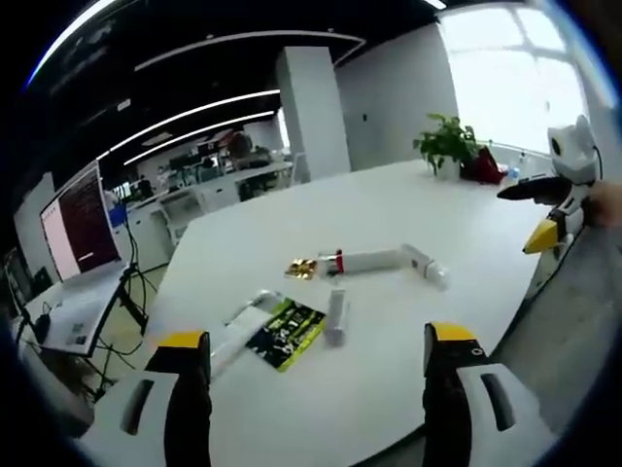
Relative to the camera, pixel (200, 235) sits at a depth of 2.5 ft.
The distance of pixel (276, 62) from pixel (200, 235) is about 10.7 ft.
Ranking pixel (474, 252) and pixel (450, 90) by depth, the farther comes out as pixel (450, 90).
Of pixel (230, 235) and pixel (280, 139), the camera is closer to pixel (230, 235).
Along the camera's viewing axis, pixel (417, 80) is 6.4 ft out.
Pixel (276, 62) is at a depth of 8.1 ft.
Pixel (230, 235) and pixel (417, 80) sit about 9.7 ft from each other.
As the crow flies, pixel (450, 90) to pixel (474, 252) is 8.3 ft.
